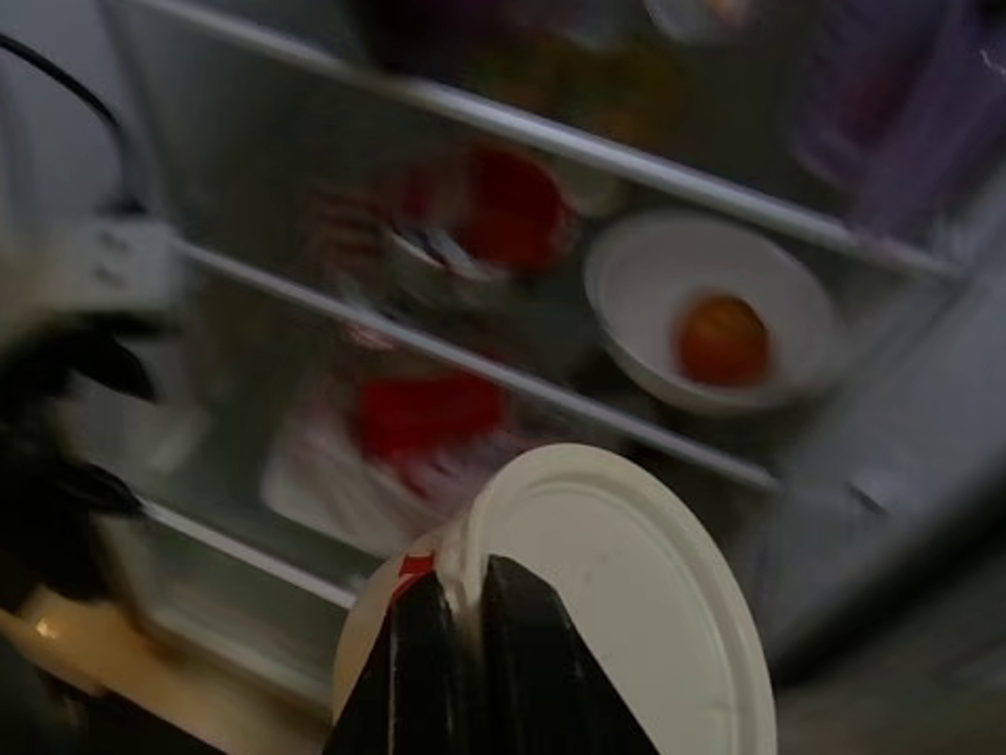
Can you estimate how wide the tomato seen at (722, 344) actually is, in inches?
2.2in.
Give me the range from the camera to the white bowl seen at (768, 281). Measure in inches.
21.7in.
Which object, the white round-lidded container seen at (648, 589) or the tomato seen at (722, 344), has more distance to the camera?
The tomato.
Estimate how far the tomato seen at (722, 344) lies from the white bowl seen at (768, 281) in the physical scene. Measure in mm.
66mm.
